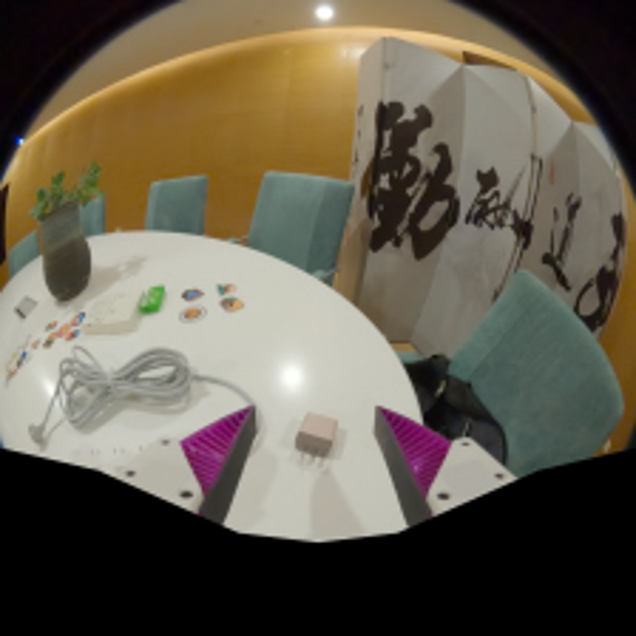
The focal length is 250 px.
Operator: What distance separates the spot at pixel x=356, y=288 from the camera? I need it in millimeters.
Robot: 1325
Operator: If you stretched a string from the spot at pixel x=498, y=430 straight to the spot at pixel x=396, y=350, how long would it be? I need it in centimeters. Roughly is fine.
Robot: 114
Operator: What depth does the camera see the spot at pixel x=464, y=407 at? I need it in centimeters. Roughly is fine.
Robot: 45
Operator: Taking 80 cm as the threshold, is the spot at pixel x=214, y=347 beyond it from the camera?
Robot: No.
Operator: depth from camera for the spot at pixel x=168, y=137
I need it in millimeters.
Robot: 1758
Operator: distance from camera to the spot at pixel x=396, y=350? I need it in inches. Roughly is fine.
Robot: 59
